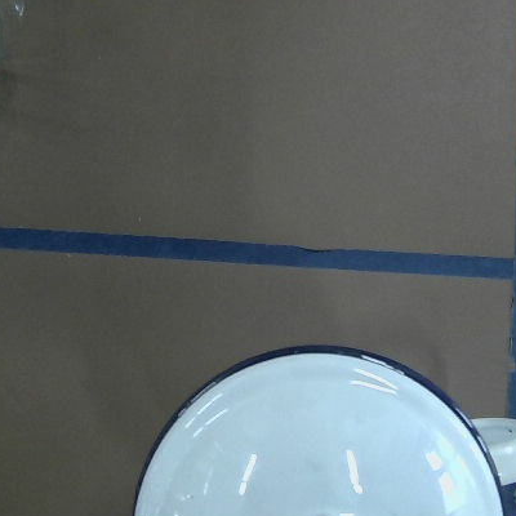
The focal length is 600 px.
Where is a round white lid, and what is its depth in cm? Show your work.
Pixel: (320, 484)
Edges: (141, 481), (497, 481)
Apparent span = 497 − 141 = 356 px
Real span ≈ 11.1 cm
Distance = focal length × real span / apparent span = 600 × 11.1 / 356 = 18.7 cm
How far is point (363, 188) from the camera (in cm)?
27.7
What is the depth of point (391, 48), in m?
0.277
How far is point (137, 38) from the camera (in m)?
0.279
